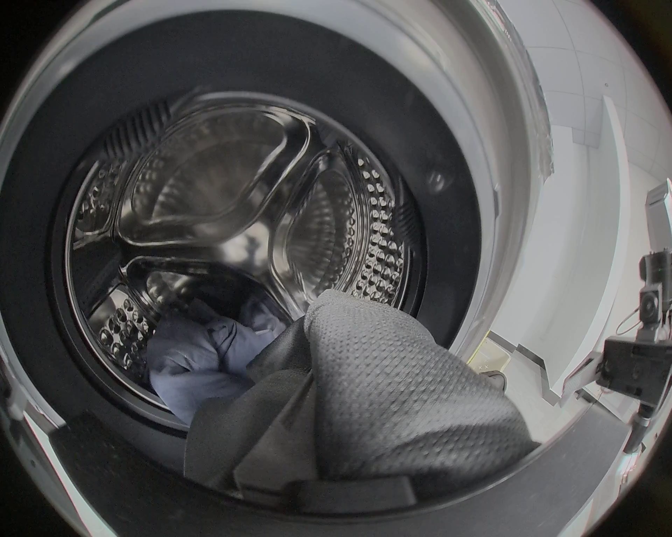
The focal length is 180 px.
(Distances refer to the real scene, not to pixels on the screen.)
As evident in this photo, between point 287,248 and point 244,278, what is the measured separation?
102mm

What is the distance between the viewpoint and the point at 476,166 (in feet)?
0.200

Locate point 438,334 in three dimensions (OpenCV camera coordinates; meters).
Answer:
(0.092, 0.060, 0.143)

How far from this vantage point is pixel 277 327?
0.392 metres

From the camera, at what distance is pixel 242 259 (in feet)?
0.995

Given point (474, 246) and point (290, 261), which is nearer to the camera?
point (474, 246)

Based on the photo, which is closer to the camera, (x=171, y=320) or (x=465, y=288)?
(x=465, y=288)

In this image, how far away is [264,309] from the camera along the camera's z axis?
0.393 metres

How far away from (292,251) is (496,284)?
1.017 ft

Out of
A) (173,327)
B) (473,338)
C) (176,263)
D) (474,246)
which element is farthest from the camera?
(176,263)

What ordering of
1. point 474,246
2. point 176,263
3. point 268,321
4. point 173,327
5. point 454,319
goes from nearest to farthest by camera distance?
point 474,246 → point 454,319 → point 173,327 → point 176,263 → point 268,321

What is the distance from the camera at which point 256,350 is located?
286 millimetres

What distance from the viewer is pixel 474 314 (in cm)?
11.7

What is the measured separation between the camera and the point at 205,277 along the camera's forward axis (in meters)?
0.317

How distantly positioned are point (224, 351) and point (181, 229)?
0.214m

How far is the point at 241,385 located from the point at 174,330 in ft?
0.442

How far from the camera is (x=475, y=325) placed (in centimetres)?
16.1

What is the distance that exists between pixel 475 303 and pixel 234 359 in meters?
0.335

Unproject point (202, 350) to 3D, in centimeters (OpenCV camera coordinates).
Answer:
(-18.9, 11.8, 21.0)

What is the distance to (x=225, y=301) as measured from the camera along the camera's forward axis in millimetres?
356

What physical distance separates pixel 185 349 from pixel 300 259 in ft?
0.790

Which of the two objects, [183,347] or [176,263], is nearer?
[183,347]

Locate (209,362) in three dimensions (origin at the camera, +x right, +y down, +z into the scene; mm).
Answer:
(-172, 129, 201)
